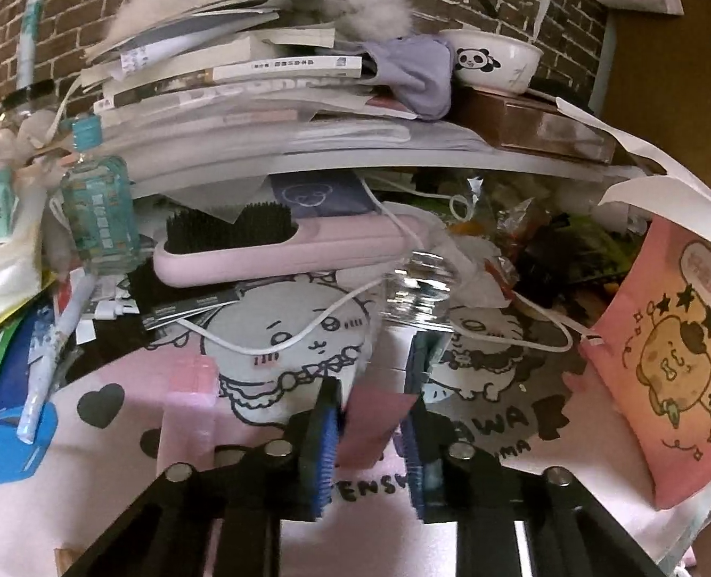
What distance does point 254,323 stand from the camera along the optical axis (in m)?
0.181

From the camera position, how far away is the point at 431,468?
7.1cm

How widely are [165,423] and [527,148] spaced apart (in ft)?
1.112

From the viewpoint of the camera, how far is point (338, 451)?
11.2cm

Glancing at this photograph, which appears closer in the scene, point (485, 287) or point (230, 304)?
point (230, 304)

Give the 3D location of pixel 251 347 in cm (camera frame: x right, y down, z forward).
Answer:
(-5.6, 3.1, 16.6)

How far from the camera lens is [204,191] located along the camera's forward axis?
0.619 feet

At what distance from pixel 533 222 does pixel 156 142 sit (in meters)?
0.318

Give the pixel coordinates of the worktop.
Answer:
(99, 474)

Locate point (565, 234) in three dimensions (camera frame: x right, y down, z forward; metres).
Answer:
(0.233, -0.064, 0.309)

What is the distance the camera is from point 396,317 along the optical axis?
0.069 metres

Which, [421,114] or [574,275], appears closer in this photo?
[574,275]

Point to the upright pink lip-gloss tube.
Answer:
[392,362]

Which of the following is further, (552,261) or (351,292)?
(552,261)

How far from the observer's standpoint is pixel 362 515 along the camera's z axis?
0.346ft

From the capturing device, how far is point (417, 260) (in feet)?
0.229

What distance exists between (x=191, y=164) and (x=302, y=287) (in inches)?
4.64

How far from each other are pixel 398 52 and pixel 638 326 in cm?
29.7

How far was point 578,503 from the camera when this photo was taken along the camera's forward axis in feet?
0.161
